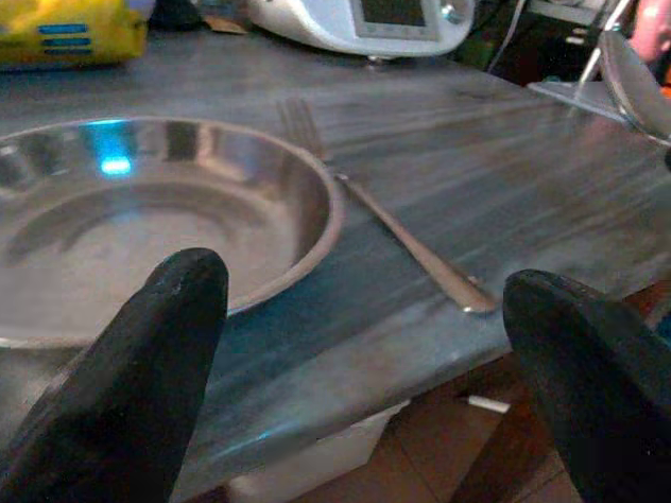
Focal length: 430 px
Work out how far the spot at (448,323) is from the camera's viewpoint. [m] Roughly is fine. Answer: about 0.18 m
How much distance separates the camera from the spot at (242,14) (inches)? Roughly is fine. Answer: about 24 in
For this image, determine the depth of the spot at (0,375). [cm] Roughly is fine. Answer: about 14 cm
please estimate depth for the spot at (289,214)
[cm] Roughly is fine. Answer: about 21 cm
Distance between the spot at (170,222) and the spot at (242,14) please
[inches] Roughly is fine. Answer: about 21 in
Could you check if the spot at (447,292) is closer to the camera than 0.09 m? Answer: no
